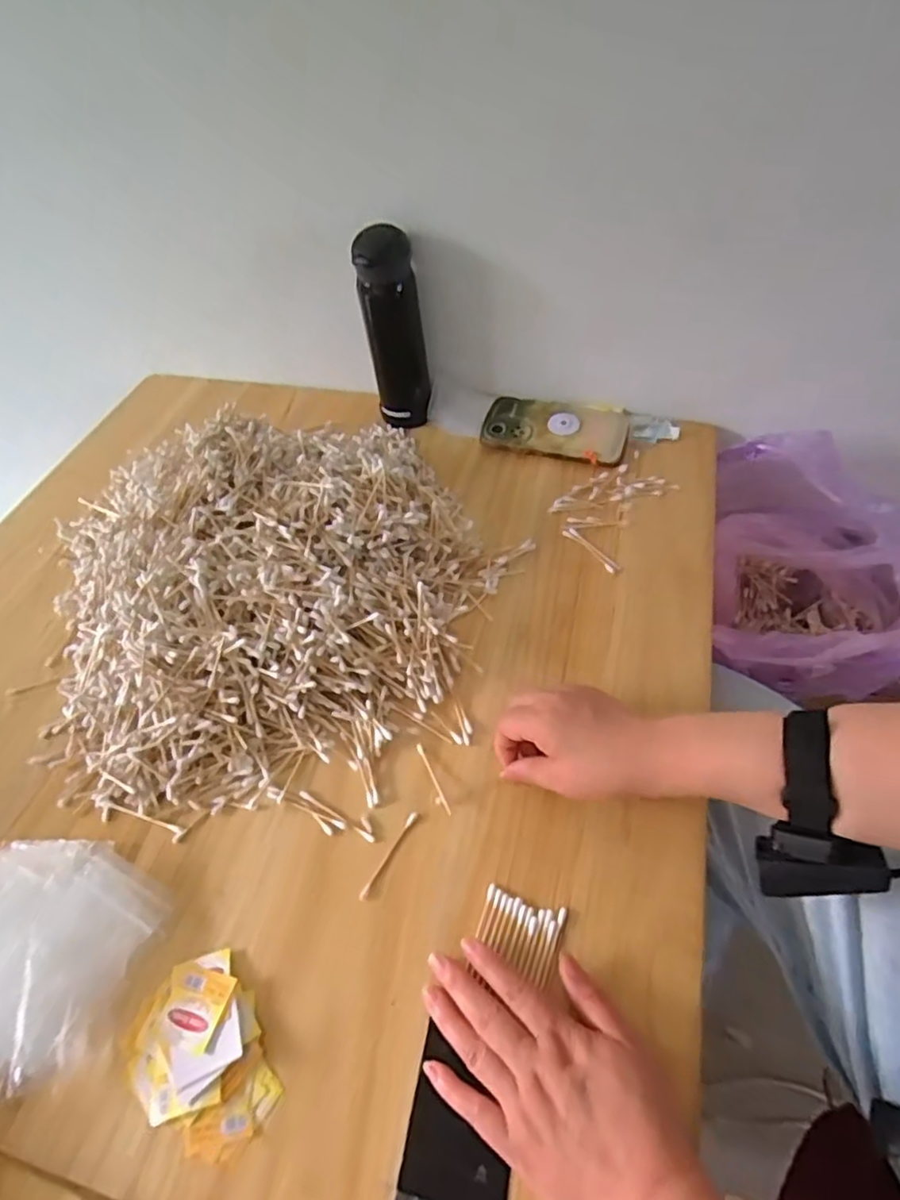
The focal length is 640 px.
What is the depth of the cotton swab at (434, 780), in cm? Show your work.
Edges: (417, 744), (449, 816)
Real size ≈ 6.1 cm
Apparent size = √((449 − 417)² + (816 − 744)²) = 79 px
Depth = focal length × real size / apparent size = 640 × 6.1 / 79 = 49.4 cm
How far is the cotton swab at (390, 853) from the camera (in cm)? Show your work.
Edges: (418, 812), (360, 901)
Real size ≈ 7.6 cm
Apparent size = √((418 − 360)² + (901 − 812)²) = 106 px
Depth = focal length × real size / apparent size = 640 × 7.6 / 106 = 45.9 cm
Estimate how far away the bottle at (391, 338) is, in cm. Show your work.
Edges: (377, 223), (407, 429)
Real size ≈ 23.5 cm
Apparent size = √((407 − 377)² + (429 − 223)²) = 208 px
Depth = focal length × real size / apparent size = 640 × 23.5 / 208 = 72.3 cm
